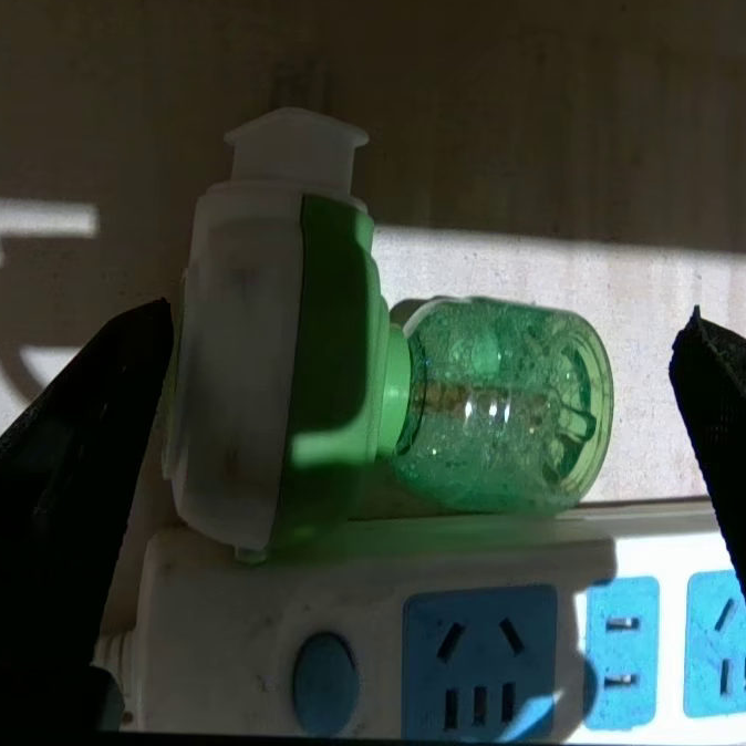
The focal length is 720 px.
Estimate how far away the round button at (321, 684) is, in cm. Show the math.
Physical size ≈ 1.3 cm
Endpoints: (291, 684), (359, 684)
Size in pixels = 359 - 291 = 68 px
Depth = focal length × physical size / size in pixels = 720 × 1.3 / 68 = 13.8 cm
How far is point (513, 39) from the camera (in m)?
0.177
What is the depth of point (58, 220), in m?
0.153
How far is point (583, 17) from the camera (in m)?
0.181
